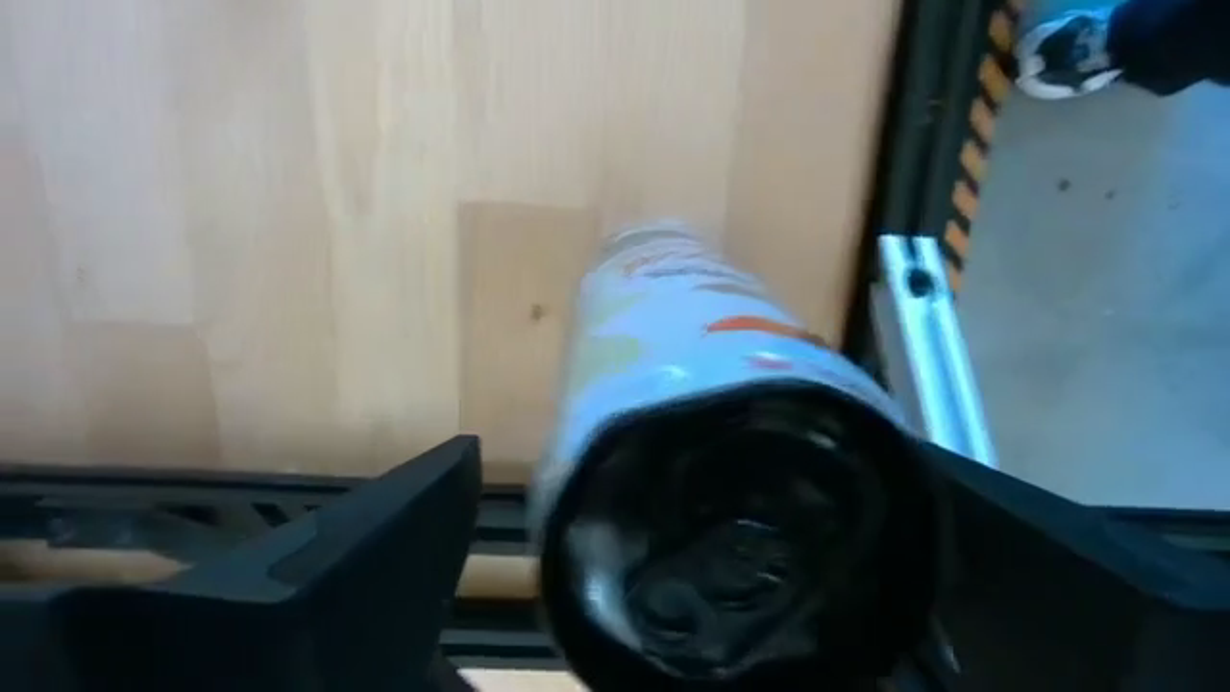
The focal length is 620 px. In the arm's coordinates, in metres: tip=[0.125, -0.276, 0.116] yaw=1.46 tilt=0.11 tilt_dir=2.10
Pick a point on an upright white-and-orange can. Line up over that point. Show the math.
Upright white-and-orange can: at (662, 366)
Going straight down, the gripper lands at: (678, 460)
Gap right in the picture ≈ -0.007 m
Gap up in the picture ≈ 0.023 m
Picture right, in the arm's axes = (cos(yaw), sin(yaw)) = (cos(1.46), sin(1.46)) = (0.111, 0.994)
Picture up, in the arm's axes = (-sin(yaw), cos(yaw)) = (-0.994, 0.111)
Move = gap right × picture right + gap up × picture up = -0.007 × (0.111, 0.994) + 0.023 × (-0.994, 0.111) = (-0.024, -0.004) m
Goal = tip + move = (0.125, -0.276) + (-0.024, -0.004) = (0.101, -0.280) m
Distance to move = √((-0.024)² + (-0.004)²) = 0.024 m
Already lined up (within 0.02 m)? 0.024 ≥ 0.02, so no
